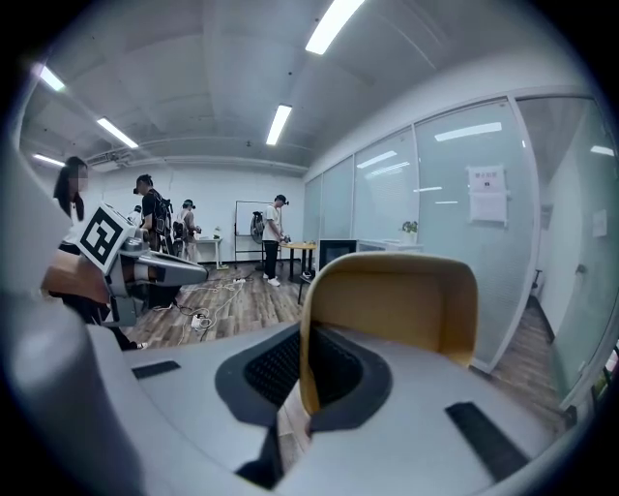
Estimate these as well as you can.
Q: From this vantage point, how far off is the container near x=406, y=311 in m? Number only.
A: 0.13
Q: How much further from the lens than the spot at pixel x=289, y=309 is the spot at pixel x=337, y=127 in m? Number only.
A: 0.67
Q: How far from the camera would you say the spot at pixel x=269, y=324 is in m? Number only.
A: 1.52
